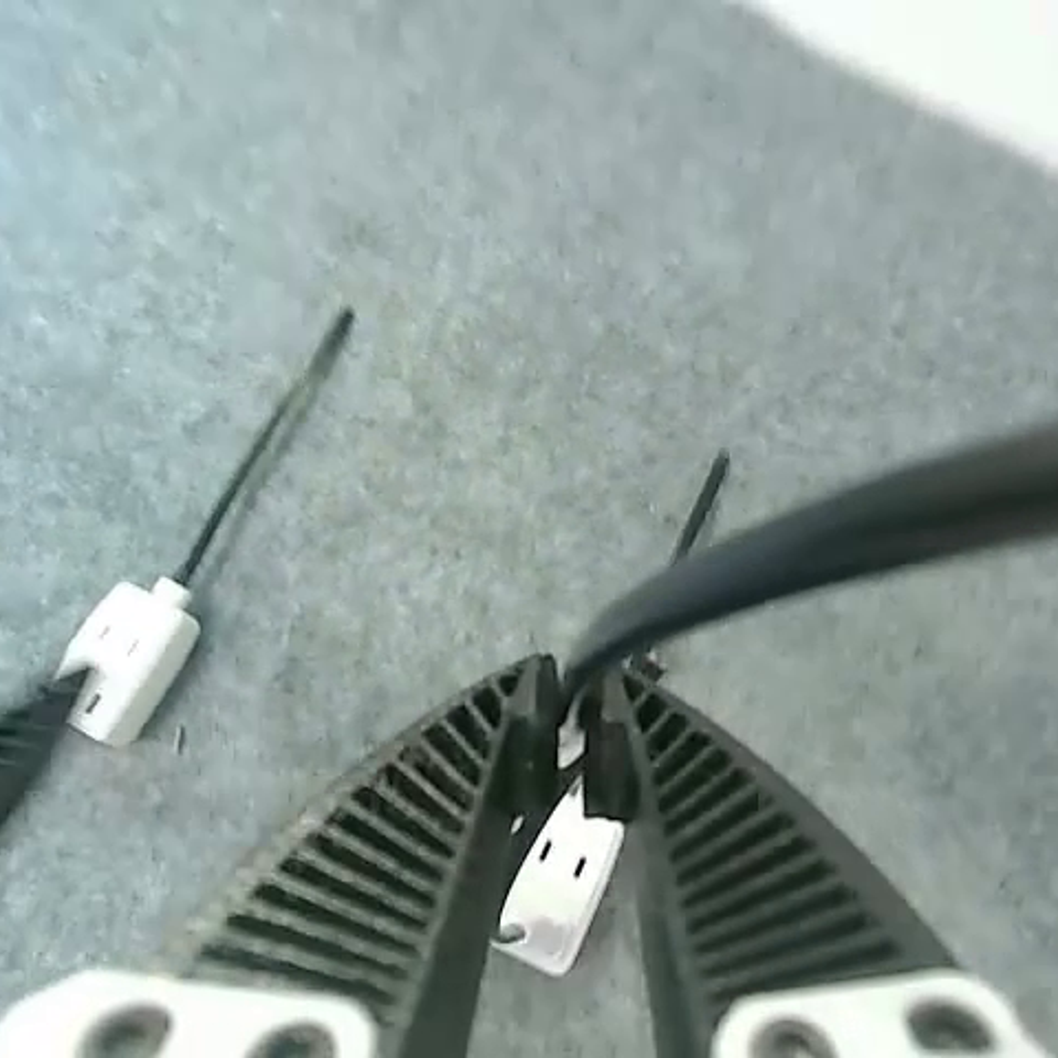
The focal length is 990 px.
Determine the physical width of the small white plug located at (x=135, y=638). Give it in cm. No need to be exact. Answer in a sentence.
Width-wise, the small white plug located at (x=135, y=638) comes in at 4 centimetres.
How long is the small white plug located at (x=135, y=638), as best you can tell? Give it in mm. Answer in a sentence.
The object referred to as the small white plug located at (x=135, y=638) is roughly 57 millimetres long.
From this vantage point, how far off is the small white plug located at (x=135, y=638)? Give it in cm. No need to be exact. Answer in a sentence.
In this image, the depth of the small white plug located at (x=135, y=638) is roughly 34 centimetres.
